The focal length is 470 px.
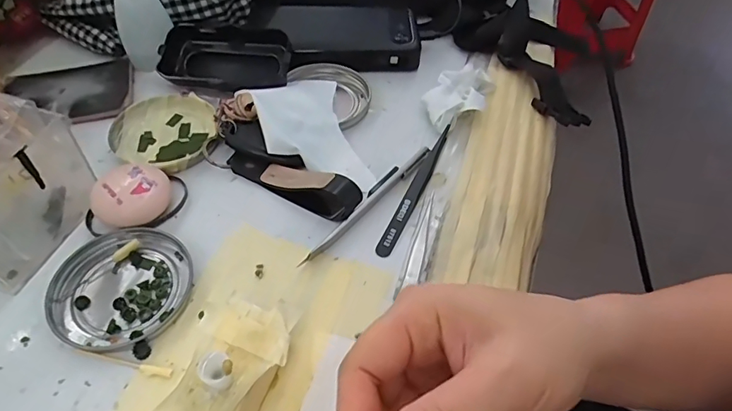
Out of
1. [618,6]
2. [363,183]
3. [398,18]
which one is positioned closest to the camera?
[363,183]

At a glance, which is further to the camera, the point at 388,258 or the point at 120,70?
the point at 120,70

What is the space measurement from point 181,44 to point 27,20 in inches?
6.38

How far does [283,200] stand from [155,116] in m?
0.139

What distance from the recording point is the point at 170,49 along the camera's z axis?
0.409 metres

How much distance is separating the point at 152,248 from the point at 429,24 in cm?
35.2

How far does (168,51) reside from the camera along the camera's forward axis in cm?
41.0

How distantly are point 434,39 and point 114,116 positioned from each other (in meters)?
0.287

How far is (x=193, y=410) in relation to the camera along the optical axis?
21.5cm

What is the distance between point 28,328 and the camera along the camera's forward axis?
0.267 metres

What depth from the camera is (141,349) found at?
10.22 inches

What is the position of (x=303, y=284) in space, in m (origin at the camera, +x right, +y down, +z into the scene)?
(-0.039, 0.050, 0.293)

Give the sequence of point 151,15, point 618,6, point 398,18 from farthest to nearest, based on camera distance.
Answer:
point 618,6 → point 398,18 → point 151,15

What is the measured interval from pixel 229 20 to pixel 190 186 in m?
0.182

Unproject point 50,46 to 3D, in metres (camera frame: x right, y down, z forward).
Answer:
(-0.288, -0.145, 0.429)

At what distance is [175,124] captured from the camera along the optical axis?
1.232ft

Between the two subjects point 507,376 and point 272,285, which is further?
point 272,285

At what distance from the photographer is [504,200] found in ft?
1.085

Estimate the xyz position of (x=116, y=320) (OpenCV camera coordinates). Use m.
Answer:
(-0.144, 0.066, 0.271)

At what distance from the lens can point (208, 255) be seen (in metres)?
0.304

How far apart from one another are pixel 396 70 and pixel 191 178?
20.5cm

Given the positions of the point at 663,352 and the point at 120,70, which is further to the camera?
the point at 120,70

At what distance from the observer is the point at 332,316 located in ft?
0.913
